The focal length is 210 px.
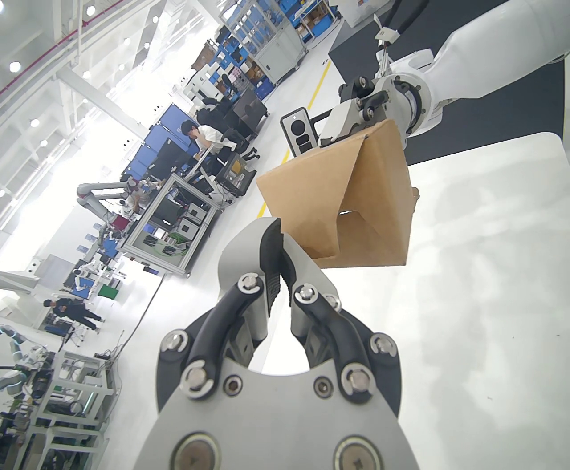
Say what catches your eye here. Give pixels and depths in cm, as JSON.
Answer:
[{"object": "table", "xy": [490, 267], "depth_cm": 34.5}]

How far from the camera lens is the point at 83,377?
2944 mm

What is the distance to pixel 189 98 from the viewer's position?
388.3cm

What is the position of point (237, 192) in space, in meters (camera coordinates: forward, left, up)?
(3.065, 0.584, 0.654)

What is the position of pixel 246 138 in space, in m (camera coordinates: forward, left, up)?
(4.518, 0.658, 2.116)

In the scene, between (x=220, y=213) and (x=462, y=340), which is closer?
(x=462, y=340)

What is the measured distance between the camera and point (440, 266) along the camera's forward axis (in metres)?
0.404

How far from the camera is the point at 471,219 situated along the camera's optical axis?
40.1cm

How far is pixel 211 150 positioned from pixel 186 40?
249.70 inches

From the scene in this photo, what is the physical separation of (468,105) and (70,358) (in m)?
5.304

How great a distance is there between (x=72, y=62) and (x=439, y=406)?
8915 millimetres

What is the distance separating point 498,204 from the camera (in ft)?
1.238

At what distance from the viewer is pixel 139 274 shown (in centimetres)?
519.4

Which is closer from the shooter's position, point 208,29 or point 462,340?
point 462,340

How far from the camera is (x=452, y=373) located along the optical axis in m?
0.314

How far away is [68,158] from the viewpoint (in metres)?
6.113

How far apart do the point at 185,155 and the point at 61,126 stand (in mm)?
6472

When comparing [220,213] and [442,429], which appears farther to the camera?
[220,213]
